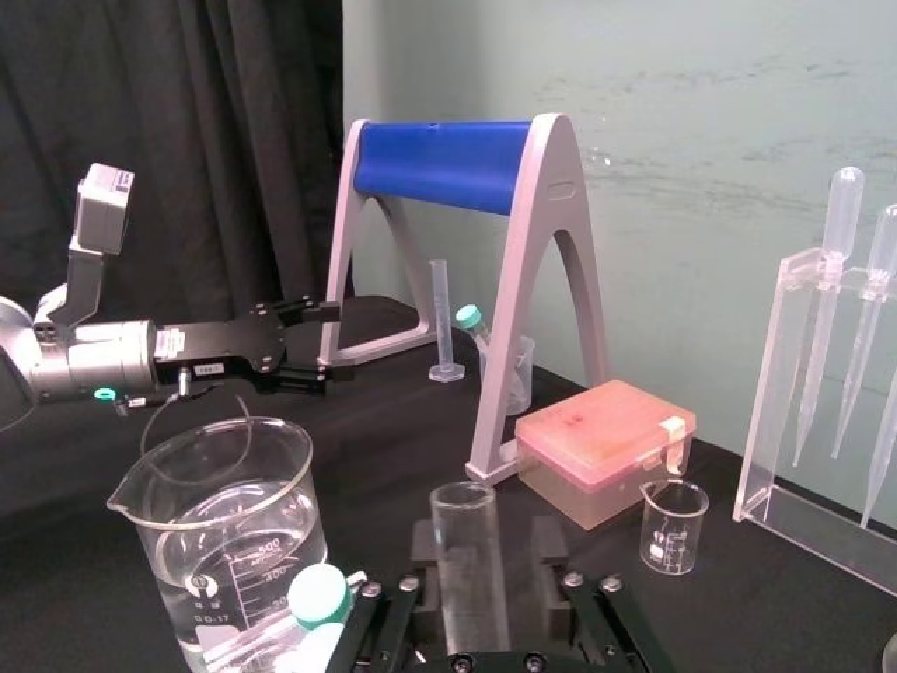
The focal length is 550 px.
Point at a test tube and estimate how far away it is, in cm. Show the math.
Position in the image: (443, 372)
Edge pixels: (447, 262), (447, 382)
Span in the image = 382 - 262 = 120 px
Real span: about 13.4 cm
Depth = focal length * real span / span in the image = 550 * 13.4 / 120 = 61.4 cm
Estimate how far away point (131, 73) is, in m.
1.037
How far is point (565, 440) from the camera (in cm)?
40.6
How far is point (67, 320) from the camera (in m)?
0.375
